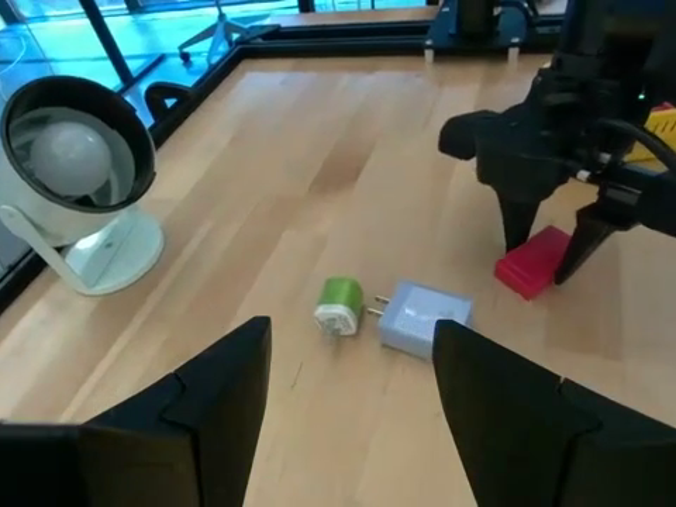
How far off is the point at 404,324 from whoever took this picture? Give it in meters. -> about 0.320 meters
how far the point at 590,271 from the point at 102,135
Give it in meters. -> about 0.402 meters
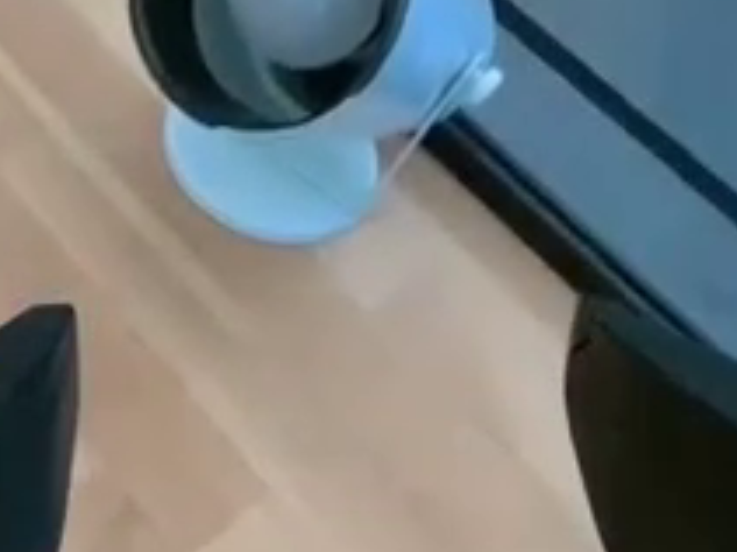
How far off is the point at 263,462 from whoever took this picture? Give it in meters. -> about 0.452 meters
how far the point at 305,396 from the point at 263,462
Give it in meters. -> about 0.037 meters
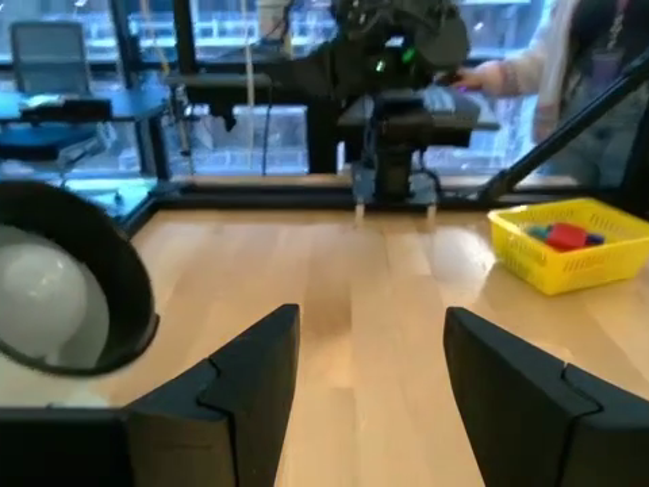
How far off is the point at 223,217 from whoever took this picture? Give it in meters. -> about 0.651 meters
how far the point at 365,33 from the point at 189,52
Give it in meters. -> about 0.710 meters
